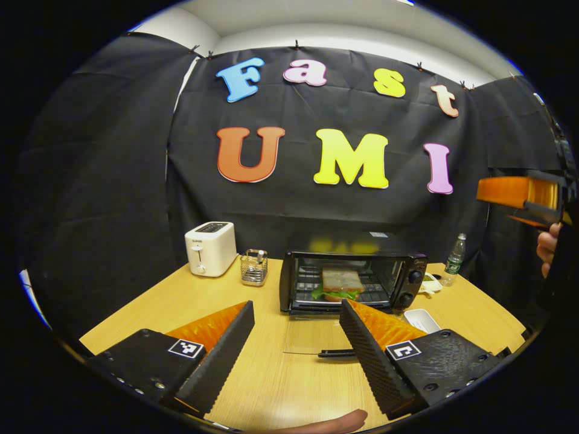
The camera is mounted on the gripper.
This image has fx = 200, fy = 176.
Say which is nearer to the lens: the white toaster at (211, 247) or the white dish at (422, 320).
Should be the white dish.
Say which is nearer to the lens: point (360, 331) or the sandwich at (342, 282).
Should be point (360, 331).
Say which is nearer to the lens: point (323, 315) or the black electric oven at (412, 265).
Should be the black electric oven at (412, 265).
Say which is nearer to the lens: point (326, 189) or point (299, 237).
Should be point (299, 237).
